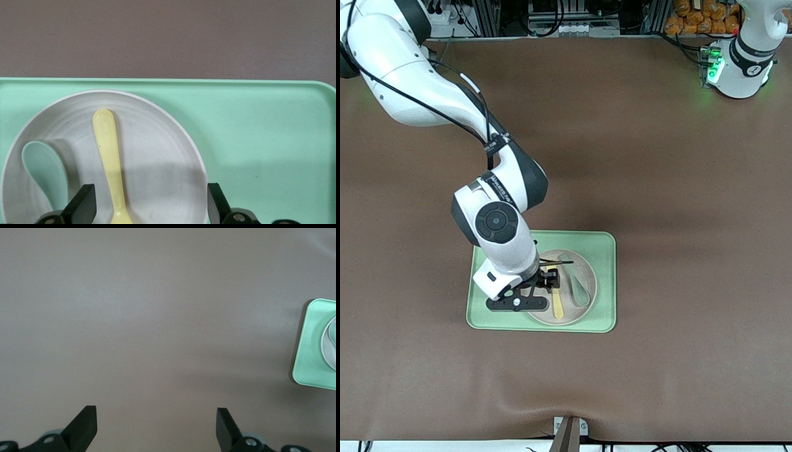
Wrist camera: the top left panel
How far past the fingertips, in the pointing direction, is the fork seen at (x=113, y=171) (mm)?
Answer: 66 millimeters
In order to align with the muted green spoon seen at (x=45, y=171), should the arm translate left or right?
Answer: left
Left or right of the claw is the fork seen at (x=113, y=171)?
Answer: left
